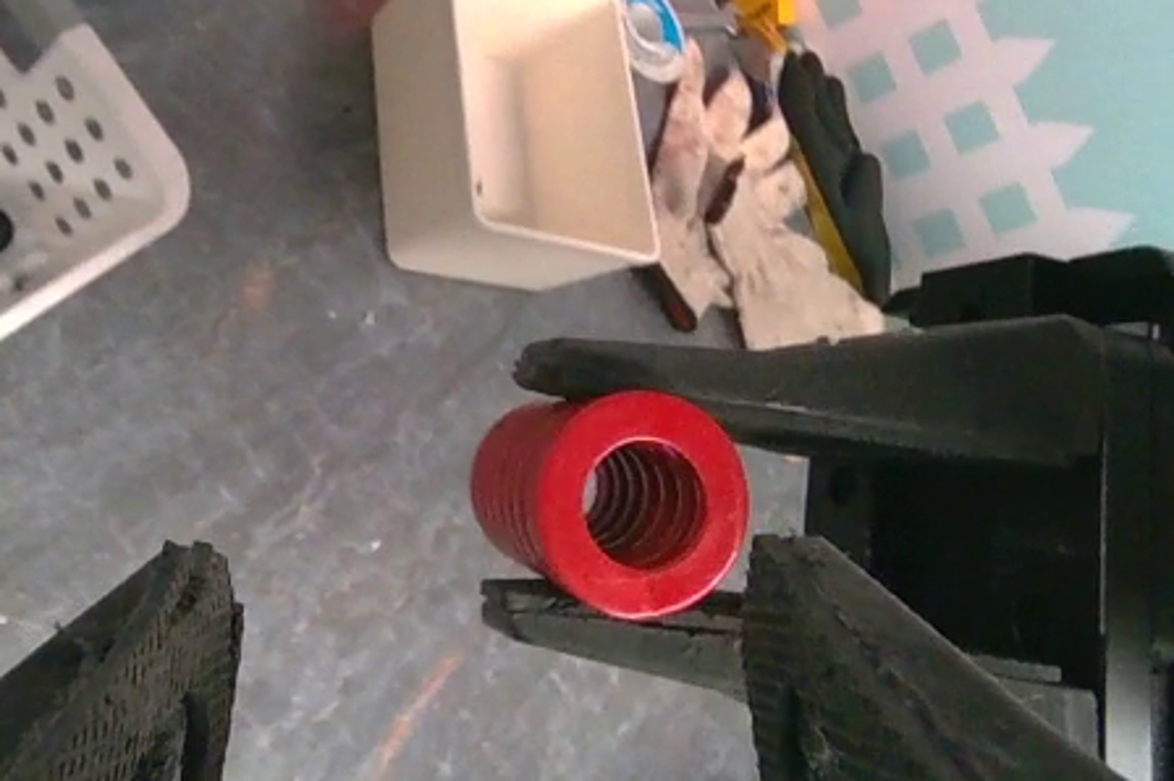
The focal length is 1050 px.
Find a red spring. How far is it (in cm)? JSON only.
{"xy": [619, 494], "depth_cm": 15.9}
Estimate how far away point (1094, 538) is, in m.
0.150
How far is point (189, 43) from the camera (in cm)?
43.4
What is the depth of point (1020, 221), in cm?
71.4
